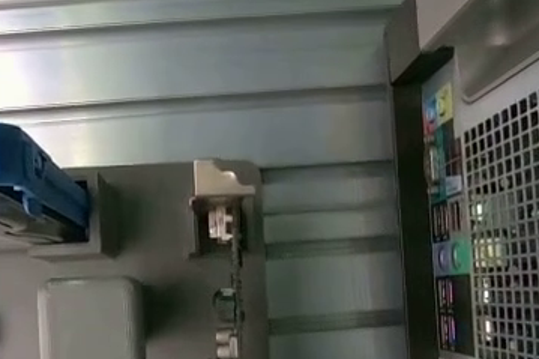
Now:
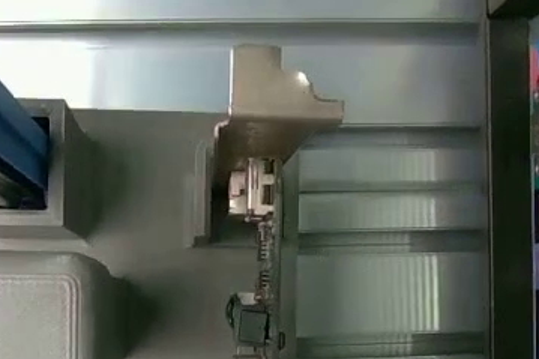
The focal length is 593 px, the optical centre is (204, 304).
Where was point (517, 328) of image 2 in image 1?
[424, 304]
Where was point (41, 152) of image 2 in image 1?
[84, 205]
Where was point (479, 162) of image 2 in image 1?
[395, 186]
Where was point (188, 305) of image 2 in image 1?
[189, 301]
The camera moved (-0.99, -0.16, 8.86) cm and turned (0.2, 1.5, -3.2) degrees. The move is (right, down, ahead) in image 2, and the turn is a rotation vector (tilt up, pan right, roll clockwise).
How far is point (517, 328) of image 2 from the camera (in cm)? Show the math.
In image 1: (424, 304)
Lens distortion: small
Corrected for the turn = (424, 304) rotated by (-0.2, -1.5, 3.2) degrees = (406, 318)
Parallax in x = 406 - 517 = -111 px
Pixels from centre = 406 - 204 = 202 px
Depth = (focal length × move right - pixels from centre × move ahead) / parallax = (593 × (-0.99) - 202 × 8.86) / (-111) = (-587.07 - 1789.72) / (-111) = -2376.79 / (-111) = 21.4 cm
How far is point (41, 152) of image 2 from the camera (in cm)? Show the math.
In image 1: (84, 205)
Lens distortion: small
Corrected for the turn = (84, 205) rotated by (-0.2, -1.5, 3.2) degrees = (74, 200)
Parallax in y = 200 - 152 = 48 px
Pixels from centre = 200 - 304 = -104 px
Depth = (focal length × move down - pixels from centre × move ahead) / parallax = (593 × (-0.16) - (-104) × 8.86) / 48 = (-94.88 - (-921.44)) / 48 = 826.56 / 48 = 17.2 cm
